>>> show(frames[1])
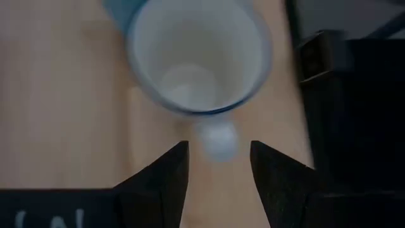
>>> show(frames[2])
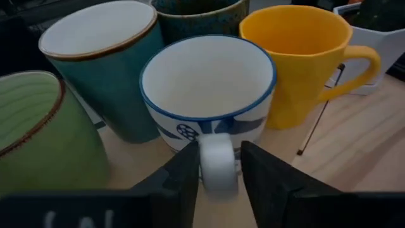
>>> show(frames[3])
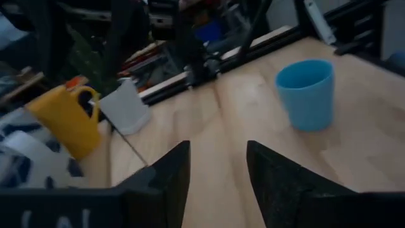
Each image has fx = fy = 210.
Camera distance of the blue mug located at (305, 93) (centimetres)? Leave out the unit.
30.4

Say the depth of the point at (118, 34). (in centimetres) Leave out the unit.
19.2

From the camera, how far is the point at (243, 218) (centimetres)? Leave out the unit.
28.9

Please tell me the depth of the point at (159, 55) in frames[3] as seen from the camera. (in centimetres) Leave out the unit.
365.7

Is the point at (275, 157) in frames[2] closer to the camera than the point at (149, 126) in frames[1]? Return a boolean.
true

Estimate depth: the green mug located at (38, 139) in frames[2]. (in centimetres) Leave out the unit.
11.6

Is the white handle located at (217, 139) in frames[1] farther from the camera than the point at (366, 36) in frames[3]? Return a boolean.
false

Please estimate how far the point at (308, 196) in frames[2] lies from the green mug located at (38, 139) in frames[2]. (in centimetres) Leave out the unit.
13.7

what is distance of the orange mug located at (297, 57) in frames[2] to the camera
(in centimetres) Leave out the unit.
14.6

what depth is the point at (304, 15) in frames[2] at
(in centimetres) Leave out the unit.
19.4

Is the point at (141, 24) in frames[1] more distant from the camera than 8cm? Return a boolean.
true

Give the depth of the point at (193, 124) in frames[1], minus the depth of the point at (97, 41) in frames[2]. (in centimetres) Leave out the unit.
8.4

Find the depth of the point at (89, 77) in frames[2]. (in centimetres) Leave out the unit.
14.8

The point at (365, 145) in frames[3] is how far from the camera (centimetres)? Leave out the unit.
29.5

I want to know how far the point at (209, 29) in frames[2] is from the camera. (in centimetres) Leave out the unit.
17.6

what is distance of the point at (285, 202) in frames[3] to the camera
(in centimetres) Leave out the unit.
6.8

